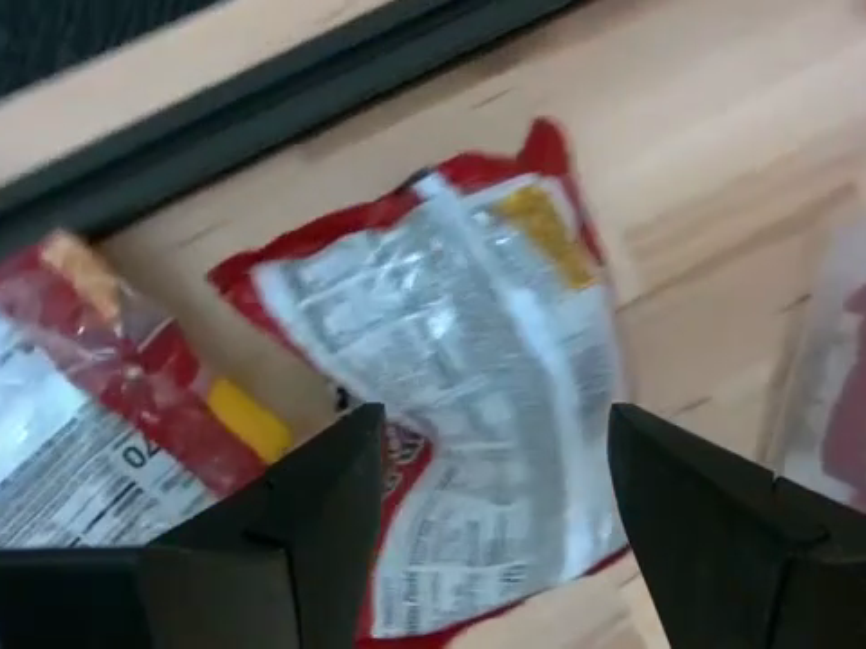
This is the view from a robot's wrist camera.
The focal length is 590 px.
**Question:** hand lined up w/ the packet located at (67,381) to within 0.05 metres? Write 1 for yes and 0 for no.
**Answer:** 0

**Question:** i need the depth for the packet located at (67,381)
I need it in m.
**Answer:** 0.148

